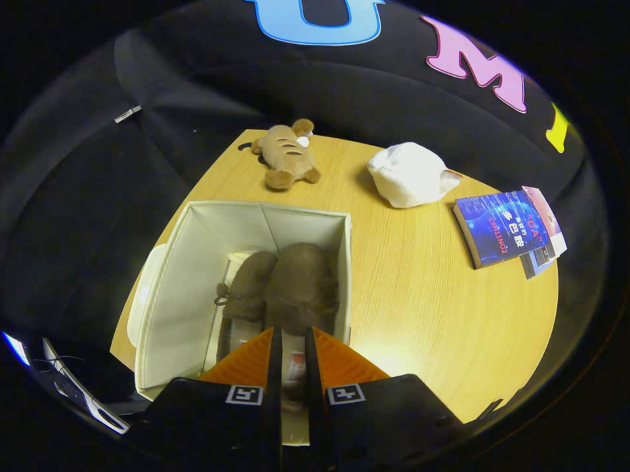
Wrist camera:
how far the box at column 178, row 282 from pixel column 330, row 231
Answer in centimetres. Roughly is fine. Around 18 centimetres, point to point.
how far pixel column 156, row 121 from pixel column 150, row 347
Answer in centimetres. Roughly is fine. Around 84 centimetres, point to point.
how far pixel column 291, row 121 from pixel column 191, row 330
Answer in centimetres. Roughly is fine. Around 68 centimetres, point to point.
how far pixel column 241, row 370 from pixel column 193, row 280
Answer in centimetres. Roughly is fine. Around 20 centimetres, point to point.
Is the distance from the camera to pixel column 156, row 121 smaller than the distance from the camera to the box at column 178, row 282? No
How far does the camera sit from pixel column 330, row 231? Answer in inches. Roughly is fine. The depth is 9 inches.
